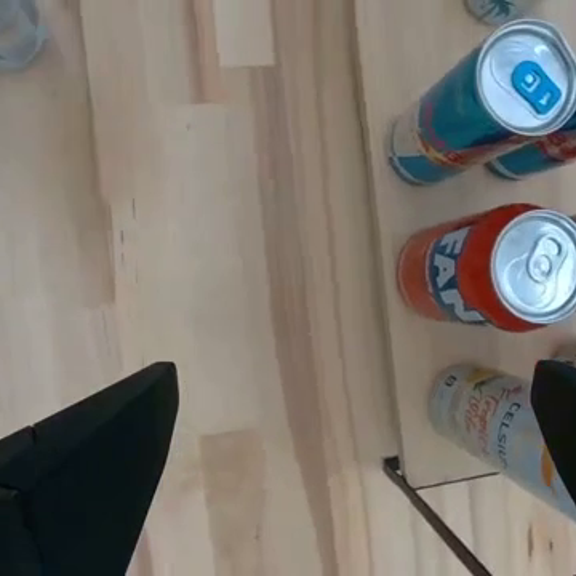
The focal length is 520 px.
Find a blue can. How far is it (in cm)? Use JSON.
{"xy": [503, 98], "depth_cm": 23.1}
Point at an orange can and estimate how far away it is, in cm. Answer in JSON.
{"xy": [496, 269], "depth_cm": 24.5}
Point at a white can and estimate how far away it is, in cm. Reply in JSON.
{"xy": [482, 413], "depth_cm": 29.5}
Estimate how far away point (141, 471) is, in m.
0.09
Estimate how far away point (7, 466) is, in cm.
6.3
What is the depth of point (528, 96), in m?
0.23
